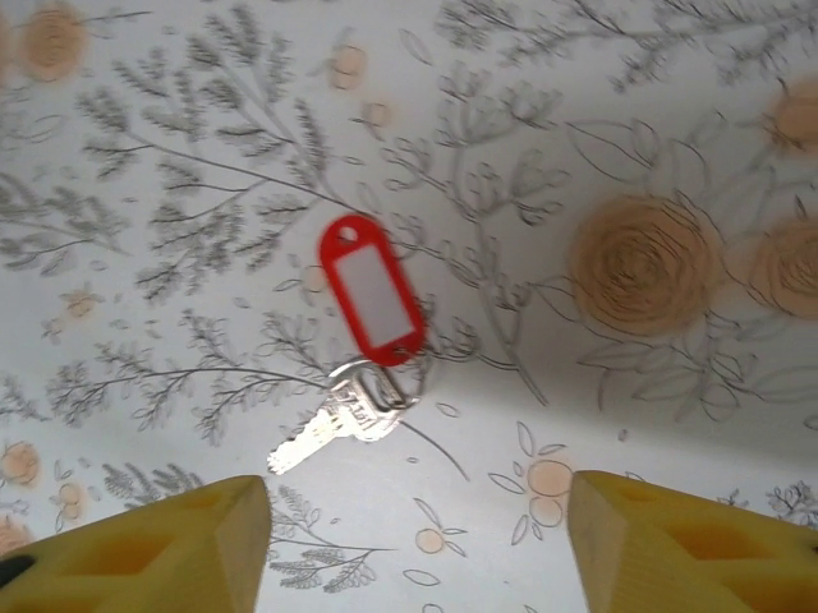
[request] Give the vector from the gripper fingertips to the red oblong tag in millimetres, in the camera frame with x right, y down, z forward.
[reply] -14, -42, 62
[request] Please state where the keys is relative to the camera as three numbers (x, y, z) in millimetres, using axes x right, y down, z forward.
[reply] -21, 36, 160
